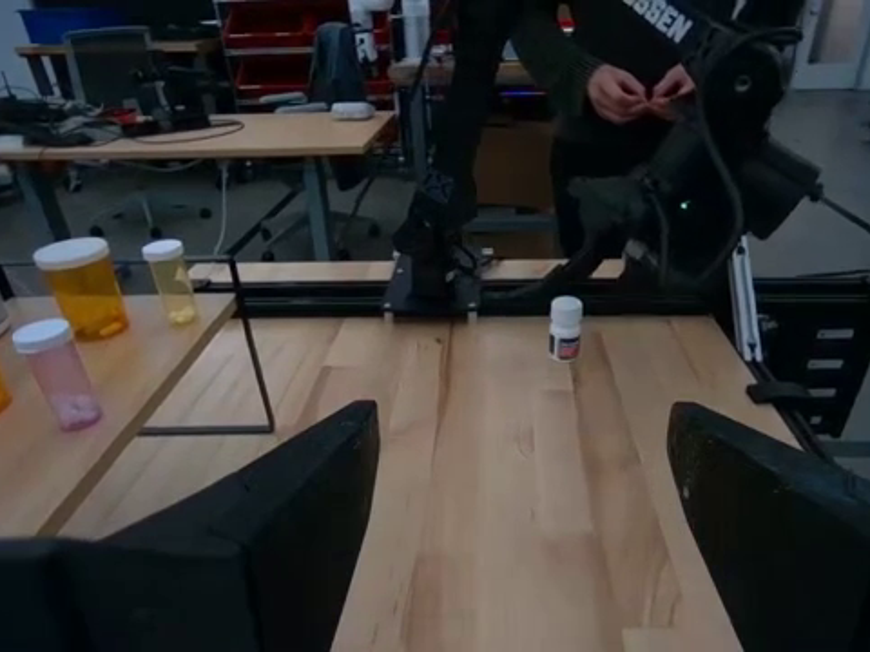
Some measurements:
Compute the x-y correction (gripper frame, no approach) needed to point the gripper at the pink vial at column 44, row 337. left by 0.248 m; down by 0.056 m
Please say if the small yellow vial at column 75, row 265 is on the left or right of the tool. left
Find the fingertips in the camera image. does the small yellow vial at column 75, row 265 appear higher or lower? higher
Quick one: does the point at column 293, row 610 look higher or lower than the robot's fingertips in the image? lower
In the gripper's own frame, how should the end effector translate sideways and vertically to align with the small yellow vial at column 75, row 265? left by 0.296 m; down by 0.040 m
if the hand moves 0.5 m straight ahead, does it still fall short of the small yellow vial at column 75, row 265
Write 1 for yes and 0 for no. 0
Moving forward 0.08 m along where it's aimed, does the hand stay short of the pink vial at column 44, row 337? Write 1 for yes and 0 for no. 1
